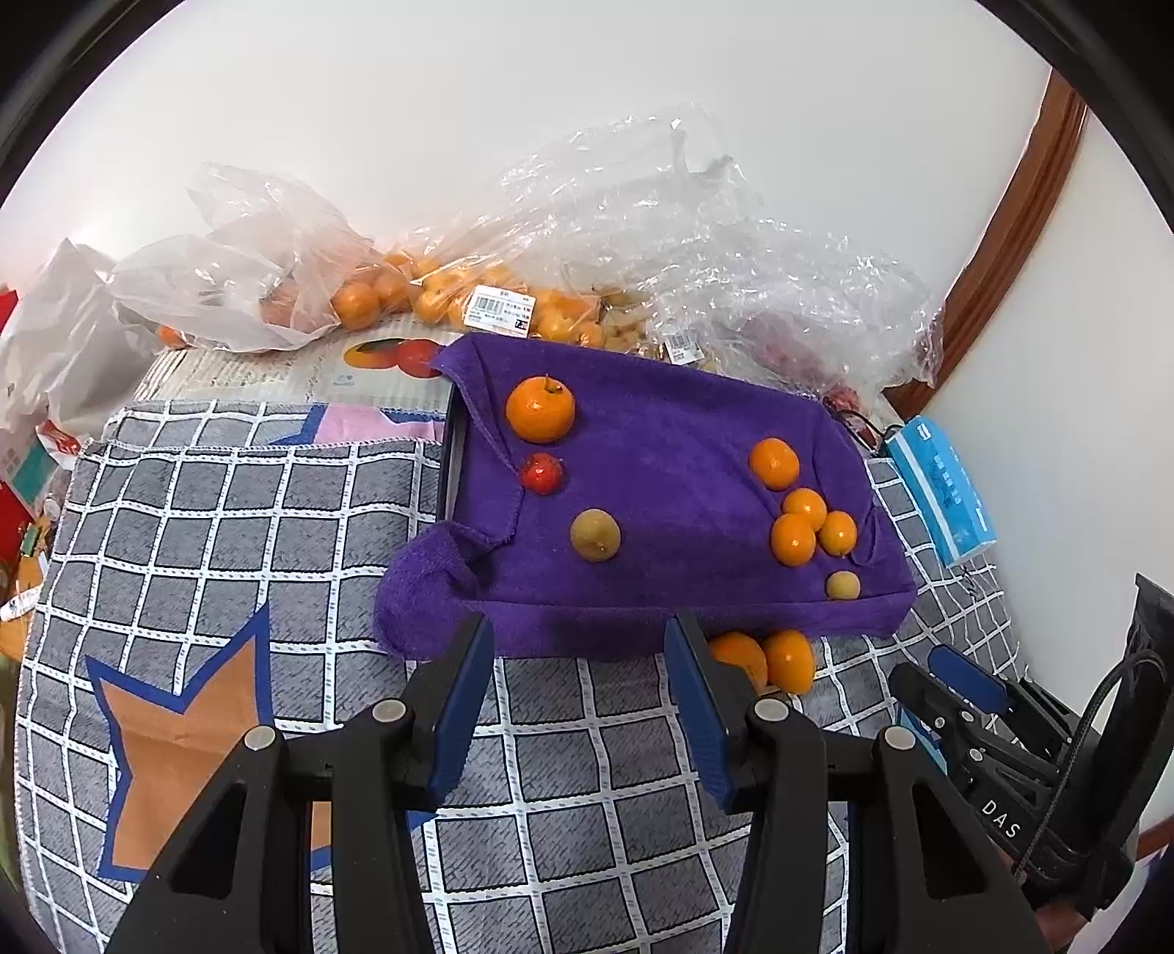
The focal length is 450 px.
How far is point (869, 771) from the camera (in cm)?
6.1
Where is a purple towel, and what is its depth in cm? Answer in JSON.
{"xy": [661, 448], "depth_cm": 32.1}
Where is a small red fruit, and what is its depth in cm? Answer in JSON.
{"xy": [541, 472], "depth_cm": 25.3}
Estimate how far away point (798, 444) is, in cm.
36.4
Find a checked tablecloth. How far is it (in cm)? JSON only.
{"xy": [243, 514], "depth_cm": 20.5}
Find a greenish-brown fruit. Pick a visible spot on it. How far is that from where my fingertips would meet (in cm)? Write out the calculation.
Where the fingertips would meet: pixel (577, 627), depth ≈ 13.1 cm
Greenish-brown fruit: pixel (595, 534), depth ≈ 23.4 cm
Ahead = object depth − fingertip depth = 23.4 − 13.1 = 10.3 cm
Right of the fingertips ≈ 0.9 cm
Down from the fingertips ≈ -2.2 cm
Total distance = √(ahead² + right² + down²) = √(10.3² + 0.9² + (-2.2)²) = 10.6 cm
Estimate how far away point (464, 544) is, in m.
0.21
